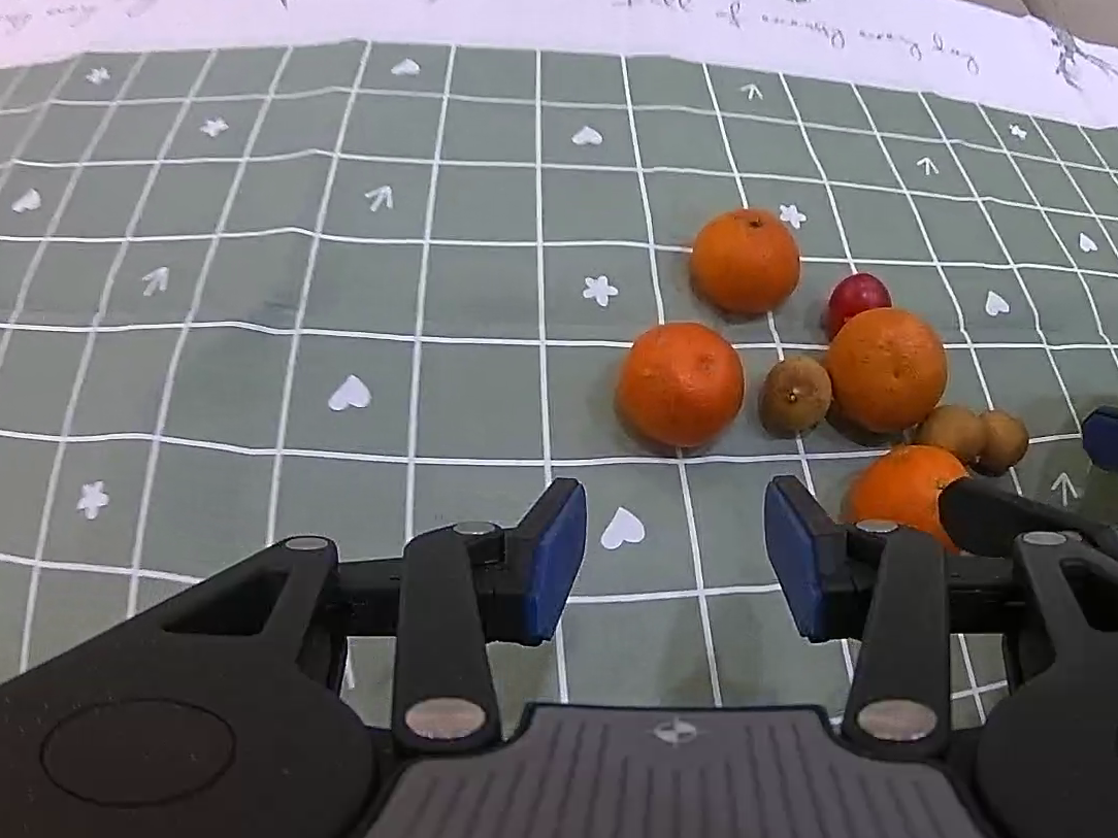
If you pull the small red fruit at column 856, row 296 toward the centre of the photo, on which side of it are you, left or right?
Left.
Which side edge of the image is the small red fruit at column 856, row 296 not nearer to than the orange at column 679, row 394, left or right?
Left.
